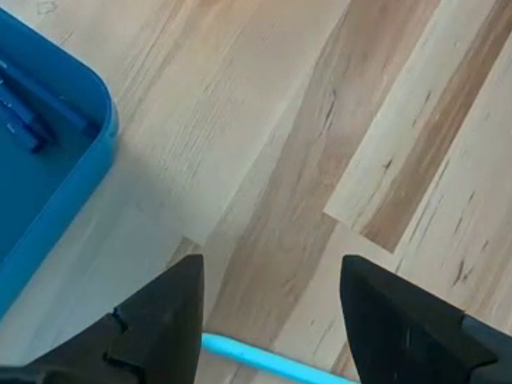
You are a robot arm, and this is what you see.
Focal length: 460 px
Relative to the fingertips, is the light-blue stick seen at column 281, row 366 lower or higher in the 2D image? lower
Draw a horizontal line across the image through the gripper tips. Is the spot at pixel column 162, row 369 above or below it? below
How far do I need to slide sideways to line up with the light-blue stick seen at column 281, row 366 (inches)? right 0.4 inches
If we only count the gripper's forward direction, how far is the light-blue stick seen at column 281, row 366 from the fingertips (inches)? about 3.7 inches
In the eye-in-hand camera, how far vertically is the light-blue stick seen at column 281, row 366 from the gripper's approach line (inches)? down 4.1 inches
